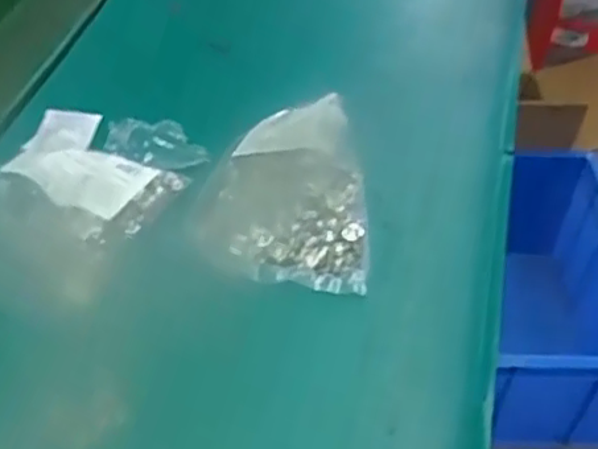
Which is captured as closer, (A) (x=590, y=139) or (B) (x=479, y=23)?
(B) (x=479, y=23)

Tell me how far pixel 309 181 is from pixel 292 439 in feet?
0.461

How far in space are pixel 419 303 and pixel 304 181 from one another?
8.9cm

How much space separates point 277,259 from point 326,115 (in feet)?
0.295

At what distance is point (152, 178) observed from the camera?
1.342 feet

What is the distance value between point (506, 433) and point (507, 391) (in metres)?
0.121

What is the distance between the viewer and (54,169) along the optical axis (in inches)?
15.51

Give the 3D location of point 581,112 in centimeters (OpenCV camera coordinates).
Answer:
(47.4, -18.7, 126.9)

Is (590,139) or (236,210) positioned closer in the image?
(236,210)

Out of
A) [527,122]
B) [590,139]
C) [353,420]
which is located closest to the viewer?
[353,420]

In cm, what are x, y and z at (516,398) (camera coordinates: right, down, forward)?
(29.2, 23.3, 102.4)

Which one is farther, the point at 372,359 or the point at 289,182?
the point at 289,182

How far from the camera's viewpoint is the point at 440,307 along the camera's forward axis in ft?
1.239

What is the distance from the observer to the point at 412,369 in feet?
1.155

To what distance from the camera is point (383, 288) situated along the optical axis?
0.377 metres

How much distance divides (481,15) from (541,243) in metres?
0.603

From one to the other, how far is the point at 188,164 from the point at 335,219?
0.312 feet

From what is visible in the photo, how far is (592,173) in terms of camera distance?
4.072 ft

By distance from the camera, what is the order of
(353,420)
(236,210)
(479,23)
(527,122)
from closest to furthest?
(353,420) → (236,210) → (479,23) → (527,122)

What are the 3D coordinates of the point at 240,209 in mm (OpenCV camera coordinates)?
(-30, -8, 389)

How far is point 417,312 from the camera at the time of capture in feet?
1.226

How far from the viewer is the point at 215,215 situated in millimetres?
387

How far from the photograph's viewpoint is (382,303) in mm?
370
